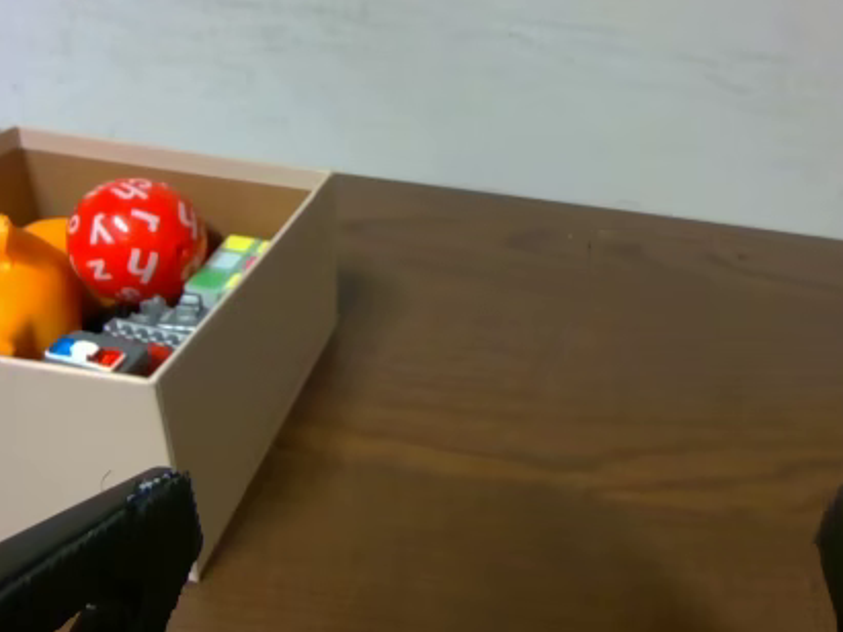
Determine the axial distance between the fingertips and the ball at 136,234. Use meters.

0.222 meters

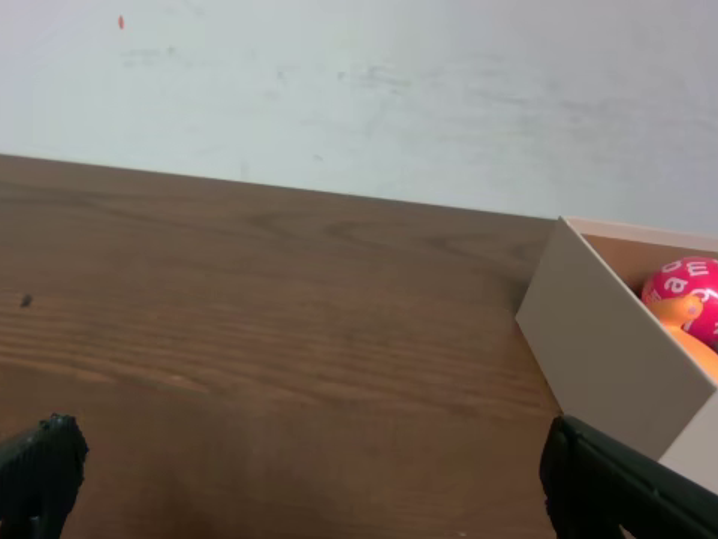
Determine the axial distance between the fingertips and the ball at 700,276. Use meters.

0.224 meters

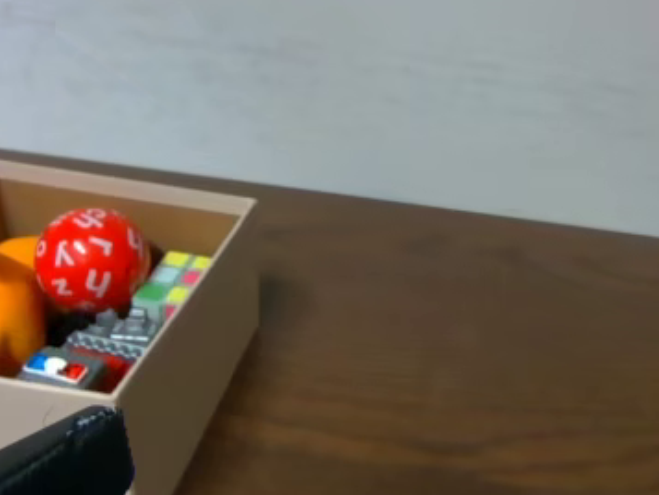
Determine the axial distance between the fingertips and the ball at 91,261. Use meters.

0.231 meters

